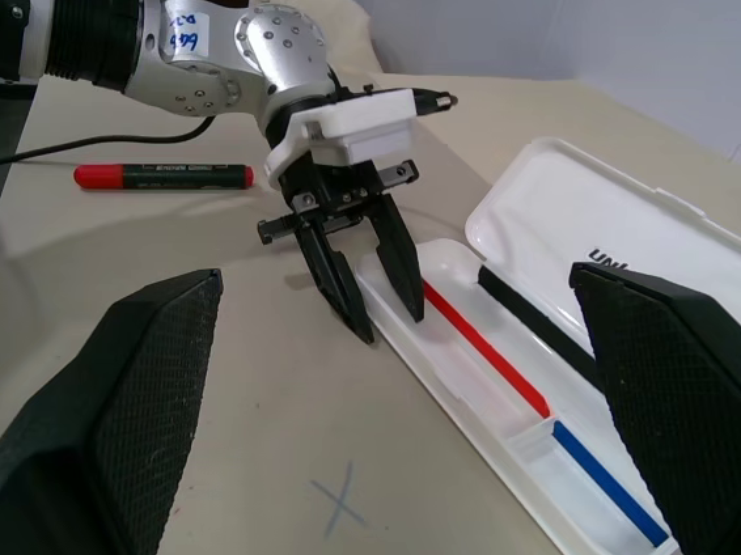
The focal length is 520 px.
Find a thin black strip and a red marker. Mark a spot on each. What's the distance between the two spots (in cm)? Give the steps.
Thin black strip: pixel (580, 360), depth: about 27.7 cm
Red marker: pixel (104, 176), depth: about 36.5 cm
Difference in the image plane: about 32.1 cm
Depth difference = 36.5 - 27.7 = 8.8 cm
Distance = sqrt(difference in the image plane^2 + depth difference^2) = sqrt(32.1^2 + 8.8^2) = 33.3 cm
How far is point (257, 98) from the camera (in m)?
0.297
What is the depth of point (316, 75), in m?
0.288
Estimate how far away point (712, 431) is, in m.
0.064
